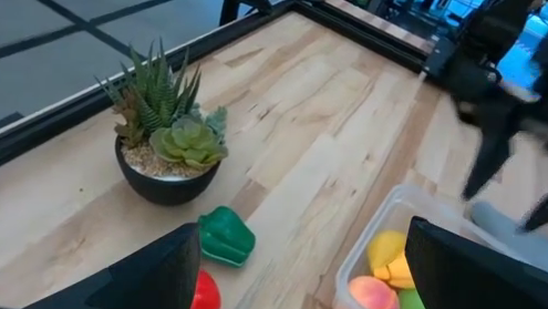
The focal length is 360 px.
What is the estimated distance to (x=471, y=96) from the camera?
1.041ft

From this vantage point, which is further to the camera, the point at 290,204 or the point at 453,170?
the point at 453,170

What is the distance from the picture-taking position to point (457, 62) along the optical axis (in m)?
0.72

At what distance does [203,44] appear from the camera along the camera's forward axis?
0.58 meters

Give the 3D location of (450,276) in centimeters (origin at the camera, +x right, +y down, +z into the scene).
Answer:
(4.1, 2.8, 8.2)

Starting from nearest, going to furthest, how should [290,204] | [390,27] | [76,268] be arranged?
1. [76,268]
2. [290,204]
3. [390,27]

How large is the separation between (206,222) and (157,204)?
7.3 cm

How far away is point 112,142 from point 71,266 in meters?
0.15

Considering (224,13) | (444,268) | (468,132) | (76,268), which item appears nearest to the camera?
(444,268)

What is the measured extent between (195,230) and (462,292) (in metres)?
0.07

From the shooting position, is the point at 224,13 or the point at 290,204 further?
the point at 224,13

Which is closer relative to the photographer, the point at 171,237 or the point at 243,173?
the point at 171,237

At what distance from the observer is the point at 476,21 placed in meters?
0.64

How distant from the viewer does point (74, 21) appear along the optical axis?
2084 mm

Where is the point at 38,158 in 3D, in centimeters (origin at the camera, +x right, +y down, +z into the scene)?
(-24.5, 0.5, 36.5)

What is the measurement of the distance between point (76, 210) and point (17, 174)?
75mm

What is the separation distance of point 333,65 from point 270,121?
9.05 inches

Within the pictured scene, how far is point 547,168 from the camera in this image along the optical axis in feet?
2.01

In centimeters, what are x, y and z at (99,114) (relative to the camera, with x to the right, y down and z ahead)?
(-21.2, -4.8, 43.1)

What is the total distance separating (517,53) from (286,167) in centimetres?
48.6

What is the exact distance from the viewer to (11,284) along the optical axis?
276 millimetres

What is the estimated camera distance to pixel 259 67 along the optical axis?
0.60 meters

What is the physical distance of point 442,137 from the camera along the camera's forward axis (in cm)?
59.5
